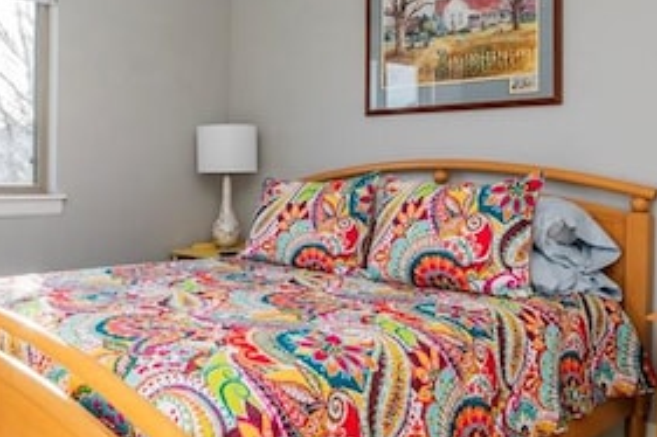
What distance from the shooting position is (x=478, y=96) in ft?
11.2

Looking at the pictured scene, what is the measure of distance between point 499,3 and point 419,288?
4.51 feet

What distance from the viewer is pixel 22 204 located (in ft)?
10.9

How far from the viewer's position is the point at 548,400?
240 centimetres

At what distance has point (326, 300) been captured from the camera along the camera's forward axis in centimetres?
240

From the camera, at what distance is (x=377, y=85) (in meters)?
3.72

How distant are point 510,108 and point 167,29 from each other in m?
1.87

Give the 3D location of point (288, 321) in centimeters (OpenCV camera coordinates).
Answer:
(-12, 28, 205)

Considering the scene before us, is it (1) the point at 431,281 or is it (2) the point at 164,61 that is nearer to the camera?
(1) the point at 431,281

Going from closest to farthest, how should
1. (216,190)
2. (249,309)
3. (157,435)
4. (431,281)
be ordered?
(157,435) < (249,309) < (431,281) < (216,190)

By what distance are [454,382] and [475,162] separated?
1.58 meters

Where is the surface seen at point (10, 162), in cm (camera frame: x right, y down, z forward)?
(-158, -28, 339)

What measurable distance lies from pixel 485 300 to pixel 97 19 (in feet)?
7.78

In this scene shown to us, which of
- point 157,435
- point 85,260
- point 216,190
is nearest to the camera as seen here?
point 157,435

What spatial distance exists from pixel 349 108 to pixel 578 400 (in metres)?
1.84

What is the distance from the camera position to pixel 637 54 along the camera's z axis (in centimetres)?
307

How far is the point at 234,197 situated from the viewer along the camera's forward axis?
14.4ft

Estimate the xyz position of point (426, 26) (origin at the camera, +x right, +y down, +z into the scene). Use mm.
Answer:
(439, -908, 3543)

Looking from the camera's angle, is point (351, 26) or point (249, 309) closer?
point (249, 309)

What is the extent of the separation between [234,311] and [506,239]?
109cm

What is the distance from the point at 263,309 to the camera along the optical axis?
7.22 feet

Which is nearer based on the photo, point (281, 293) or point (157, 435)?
point (157, 435)

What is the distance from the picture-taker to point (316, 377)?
164cm
